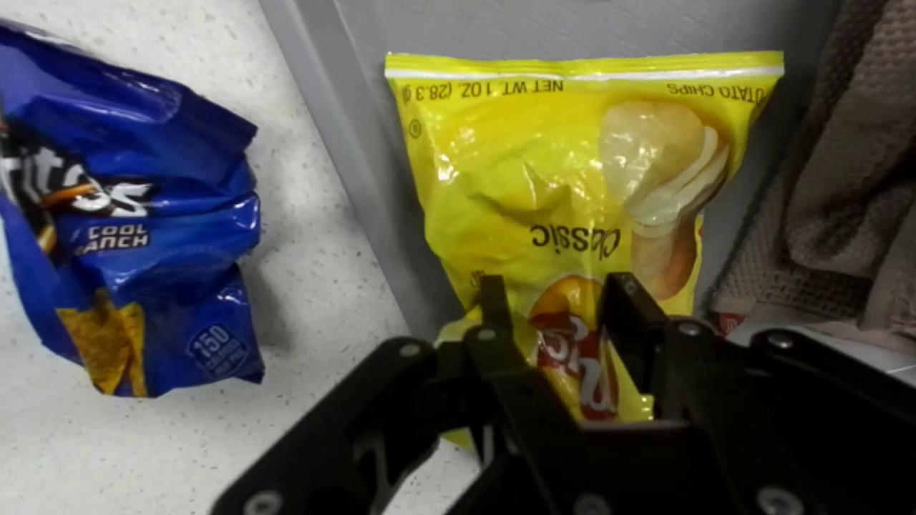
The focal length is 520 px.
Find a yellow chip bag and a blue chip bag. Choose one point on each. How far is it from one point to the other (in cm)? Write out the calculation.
Yellow chip bag: pixel (577, 154), depth ≈ 15.5 cm
Blue chip bag: pixel (132, 209), depth ≈ 17.3 cm
Gap in the image plane ≈ 14.4 cm
Depth gap = 17.3 - 15.5 = 1.8 cm
Distance = sqrt(gap in the image plane^2 + depth gap^2) = sqrt(14.4^2 + 1.8^2) = 14.5 cm
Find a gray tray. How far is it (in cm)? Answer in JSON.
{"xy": [338, 34], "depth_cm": 18.4}
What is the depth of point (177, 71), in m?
0.197
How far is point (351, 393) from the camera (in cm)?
10.5
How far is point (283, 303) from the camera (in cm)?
23.6
